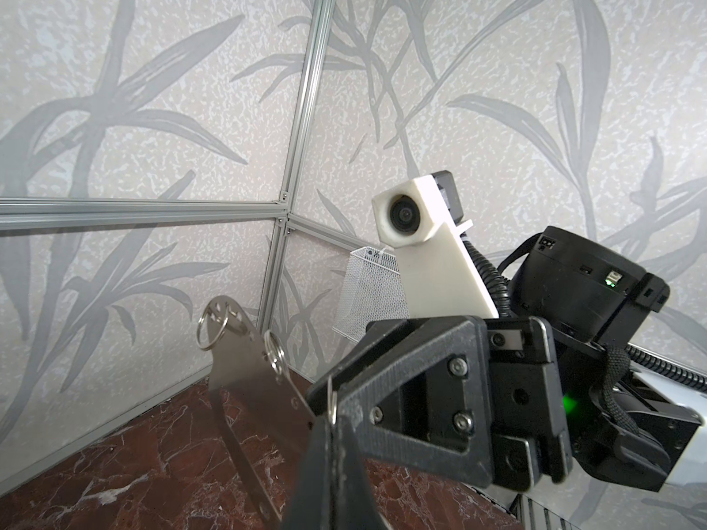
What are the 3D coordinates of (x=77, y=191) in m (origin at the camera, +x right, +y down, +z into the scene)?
(-0.389, -0.097, 0.389)

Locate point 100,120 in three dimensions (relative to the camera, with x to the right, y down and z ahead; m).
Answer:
(-0.354, -0.188, 0.387)

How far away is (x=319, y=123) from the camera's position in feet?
2.42

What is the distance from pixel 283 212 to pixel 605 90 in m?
0.67

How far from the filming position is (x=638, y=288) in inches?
7.03

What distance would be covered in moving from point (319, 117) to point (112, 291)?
0.57 meters

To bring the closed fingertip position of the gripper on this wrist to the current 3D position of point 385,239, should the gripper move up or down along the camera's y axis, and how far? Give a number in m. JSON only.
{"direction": "up", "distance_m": 0.064}

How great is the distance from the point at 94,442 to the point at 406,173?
0.77 m

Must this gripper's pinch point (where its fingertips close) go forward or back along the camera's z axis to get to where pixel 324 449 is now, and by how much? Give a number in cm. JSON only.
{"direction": "back", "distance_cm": 1.7}

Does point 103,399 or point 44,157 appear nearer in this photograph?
point 44,157

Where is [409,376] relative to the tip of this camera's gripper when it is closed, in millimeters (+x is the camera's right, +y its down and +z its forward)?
(29, -9, 25)

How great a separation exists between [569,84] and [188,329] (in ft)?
2.86

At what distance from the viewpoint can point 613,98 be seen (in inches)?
20.39

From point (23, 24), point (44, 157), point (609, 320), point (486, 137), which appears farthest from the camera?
point (486, 137)

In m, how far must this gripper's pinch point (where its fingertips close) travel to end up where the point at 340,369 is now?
0.03

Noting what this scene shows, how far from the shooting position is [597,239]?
552 millimetres

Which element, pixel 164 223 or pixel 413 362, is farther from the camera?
pixel 164 223

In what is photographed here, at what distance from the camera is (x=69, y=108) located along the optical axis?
35.5cm

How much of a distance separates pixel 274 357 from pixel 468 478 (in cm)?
9.0

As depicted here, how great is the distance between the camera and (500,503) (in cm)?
64.9

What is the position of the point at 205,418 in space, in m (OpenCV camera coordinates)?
(-0.308, 0.297, 0.593)

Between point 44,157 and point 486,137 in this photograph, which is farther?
point 486,137

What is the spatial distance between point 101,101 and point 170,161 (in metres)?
0.12

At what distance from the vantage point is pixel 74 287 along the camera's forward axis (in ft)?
1.40

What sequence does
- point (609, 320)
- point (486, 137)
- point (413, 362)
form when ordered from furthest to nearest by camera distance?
point (486, 137)
point (609, 320)
point (413, 362)

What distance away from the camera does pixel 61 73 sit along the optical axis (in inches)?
13.32

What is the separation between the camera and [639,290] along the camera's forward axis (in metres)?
0.18
